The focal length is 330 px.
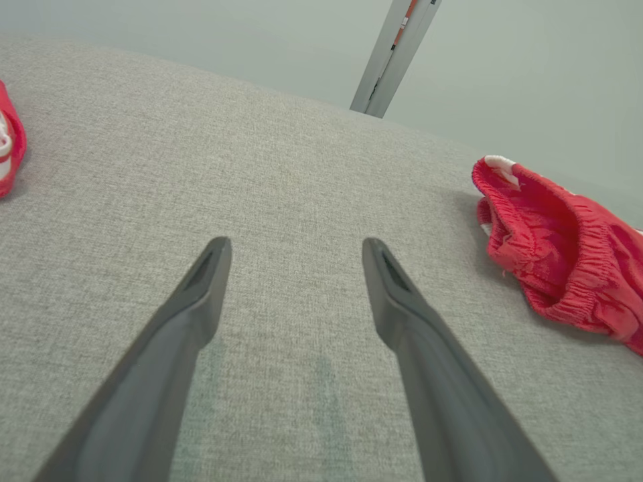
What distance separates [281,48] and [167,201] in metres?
0.505

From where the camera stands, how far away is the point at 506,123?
0.717 metres

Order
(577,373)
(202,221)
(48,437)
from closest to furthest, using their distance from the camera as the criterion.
(48,437)
(202,221)
(577,373)

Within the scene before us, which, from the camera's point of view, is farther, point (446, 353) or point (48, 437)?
point (48, 437)

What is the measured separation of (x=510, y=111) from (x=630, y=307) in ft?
2.063

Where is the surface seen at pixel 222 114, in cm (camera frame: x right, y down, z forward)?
(-8.0, -10.3, 25.5)

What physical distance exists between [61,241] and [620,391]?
0.307m

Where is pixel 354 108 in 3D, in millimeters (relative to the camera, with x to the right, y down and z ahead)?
(66, -266, 657)

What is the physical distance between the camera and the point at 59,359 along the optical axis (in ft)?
0.361

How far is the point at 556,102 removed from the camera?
2.281ft

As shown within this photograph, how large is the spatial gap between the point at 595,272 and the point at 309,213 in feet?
0.526

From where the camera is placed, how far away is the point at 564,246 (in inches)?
8.22

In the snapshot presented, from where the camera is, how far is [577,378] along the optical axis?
190 mm

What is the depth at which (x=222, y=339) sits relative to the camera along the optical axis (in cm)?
13.6

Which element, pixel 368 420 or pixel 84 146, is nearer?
pixel 368 420

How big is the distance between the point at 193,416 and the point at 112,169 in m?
0.143

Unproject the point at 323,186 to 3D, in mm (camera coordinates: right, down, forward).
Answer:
(2, -38, 229)

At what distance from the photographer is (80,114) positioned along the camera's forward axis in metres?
0.199

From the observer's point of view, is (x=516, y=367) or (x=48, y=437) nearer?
(x=48, y=437)

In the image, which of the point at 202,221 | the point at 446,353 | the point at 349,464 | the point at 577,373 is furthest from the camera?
the point at 577,373

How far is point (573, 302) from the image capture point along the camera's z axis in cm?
19.3

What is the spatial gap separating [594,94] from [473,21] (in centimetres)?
32.3

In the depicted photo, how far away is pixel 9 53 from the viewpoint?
0.761 ft
